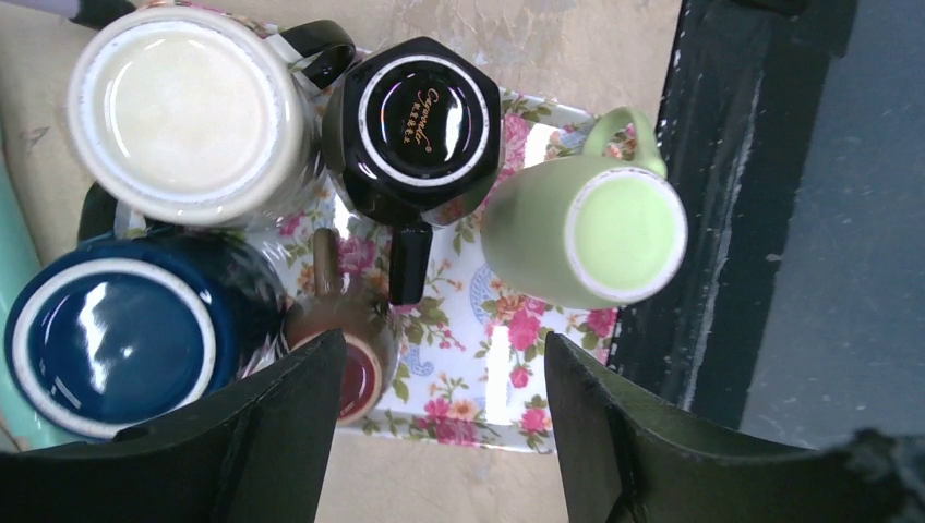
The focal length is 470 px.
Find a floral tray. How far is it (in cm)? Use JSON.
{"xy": [464, 398], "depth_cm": 29.4}
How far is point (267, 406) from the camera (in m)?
0.090
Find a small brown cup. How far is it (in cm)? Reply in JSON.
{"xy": [348, 309], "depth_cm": 20.7}
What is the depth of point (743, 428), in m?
0.331
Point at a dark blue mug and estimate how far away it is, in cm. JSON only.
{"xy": [143, 320], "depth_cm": 17.8}
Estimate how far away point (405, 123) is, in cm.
16.3
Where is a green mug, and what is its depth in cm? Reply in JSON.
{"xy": [583, 222], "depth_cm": 19.1}
